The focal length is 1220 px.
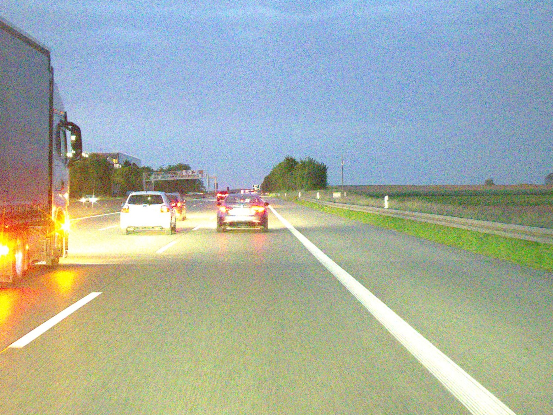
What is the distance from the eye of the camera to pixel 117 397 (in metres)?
8.96

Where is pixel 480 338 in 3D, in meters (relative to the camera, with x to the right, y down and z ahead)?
(2.11, 1.35, 12.61)

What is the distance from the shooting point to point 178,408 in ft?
27.6

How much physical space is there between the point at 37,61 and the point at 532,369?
1146cm

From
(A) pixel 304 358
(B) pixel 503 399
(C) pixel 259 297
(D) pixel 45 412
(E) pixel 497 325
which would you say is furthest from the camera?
(C) pixel 259 297

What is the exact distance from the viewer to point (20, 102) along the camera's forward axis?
18.3 m

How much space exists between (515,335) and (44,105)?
10.4 m

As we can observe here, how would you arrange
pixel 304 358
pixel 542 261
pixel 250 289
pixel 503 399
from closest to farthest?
pixel 503 399, pixel 304 358, pixel 250 289, pixel 542 261

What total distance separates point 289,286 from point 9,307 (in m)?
5.14

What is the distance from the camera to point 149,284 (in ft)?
62.7

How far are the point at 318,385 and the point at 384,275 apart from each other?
12.4 m

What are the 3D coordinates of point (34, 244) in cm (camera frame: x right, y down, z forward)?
(-404, 60, 2027)

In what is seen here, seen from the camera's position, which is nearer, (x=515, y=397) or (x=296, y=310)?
(x=515, y=397)

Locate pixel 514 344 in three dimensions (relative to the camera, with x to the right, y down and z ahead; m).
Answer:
(2.36, 1.35, 12.09)

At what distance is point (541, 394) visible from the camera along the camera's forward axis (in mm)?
9087

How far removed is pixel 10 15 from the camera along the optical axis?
17491 mm

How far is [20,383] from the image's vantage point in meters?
9.52

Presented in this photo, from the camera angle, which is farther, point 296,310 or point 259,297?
point 259,297

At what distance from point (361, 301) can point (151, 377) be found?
23.2ft

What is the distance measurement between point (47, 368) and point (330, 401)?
110 inches

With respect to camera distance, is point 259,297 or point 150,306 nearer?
point 150,306

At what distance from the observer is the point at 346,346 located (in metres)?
11.9

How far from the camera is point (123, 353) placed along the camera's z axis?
1131 cm
